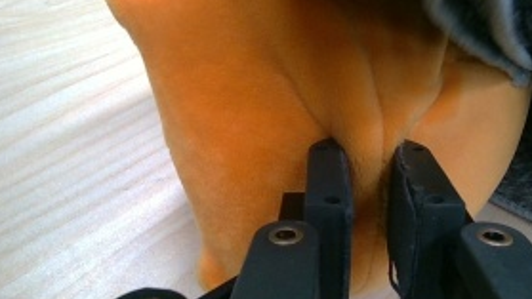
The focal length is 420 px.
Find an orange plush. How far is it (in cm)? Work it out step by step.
Location: (298, 54)
Opposite edges: (171, 149), (464, 51)
Apparent span = √((464 − 171)² + (149 − 51)²) = 309 px
Actual span ≈ 8.7 cm
Distance from the camera = focal length × actual span / apparent span = 420 × 8.7 / 309 = 11.8 cm
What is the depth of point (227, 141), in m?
0.112
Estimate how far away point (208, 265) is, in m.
0.138
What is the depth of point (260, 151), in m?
0.103
